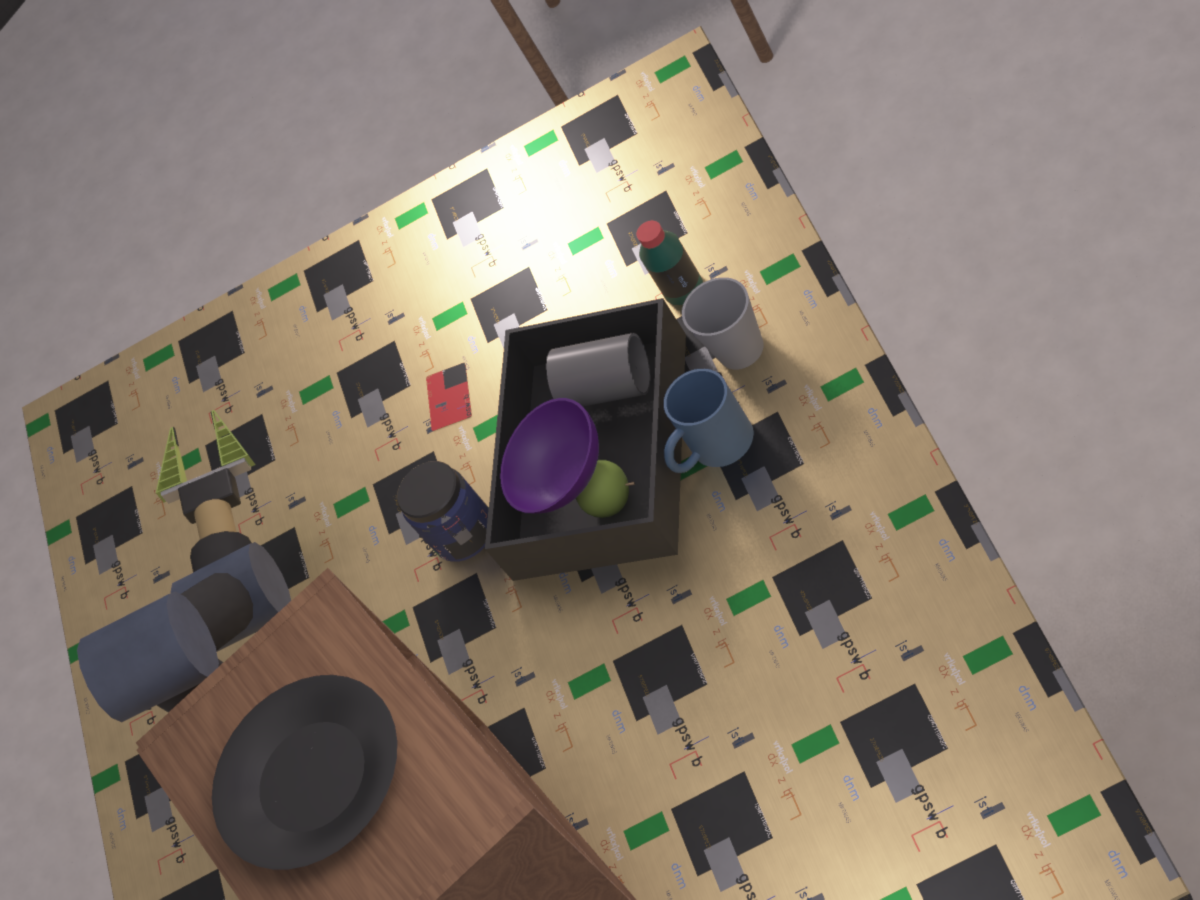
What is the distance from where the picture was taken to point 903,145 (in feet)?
12.238

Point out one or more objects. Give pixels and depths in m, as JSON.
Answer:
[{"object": "cup", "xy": [724, 322], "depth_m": 2.462}]

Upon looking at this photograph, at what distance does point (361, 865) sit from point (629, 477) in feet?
2.280

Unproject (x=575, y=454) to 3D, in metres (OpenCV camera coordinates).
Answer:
(-0.027, 0.005, 2.385)

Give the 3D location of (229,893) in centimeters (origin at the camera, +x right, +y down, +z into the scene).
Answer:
(-40.7, 48.7, 233.8)

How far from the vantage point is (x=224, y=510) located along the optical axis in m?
2.480

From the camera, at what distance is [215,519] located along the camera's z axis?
2466 millimetres

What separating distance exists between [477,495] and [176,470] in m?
0.384

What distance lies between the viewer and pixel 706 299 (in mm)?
2433

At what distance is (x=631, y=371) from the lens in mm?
2461

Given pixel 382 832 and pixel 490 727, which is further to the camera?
pixel 490 727

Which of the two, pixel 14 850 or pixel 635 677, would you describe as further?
pixel 14 850

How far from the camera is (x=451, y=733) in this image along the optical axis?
1900mm

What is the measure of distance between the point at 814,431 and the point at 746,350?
130 mm

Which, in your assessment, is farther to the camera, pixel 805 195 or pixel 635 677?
pixel 805 195

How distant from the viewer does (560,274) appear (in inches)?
103.76

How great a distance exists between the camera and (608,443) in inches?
96.90

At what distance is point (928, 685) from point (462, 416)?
0.714 meters
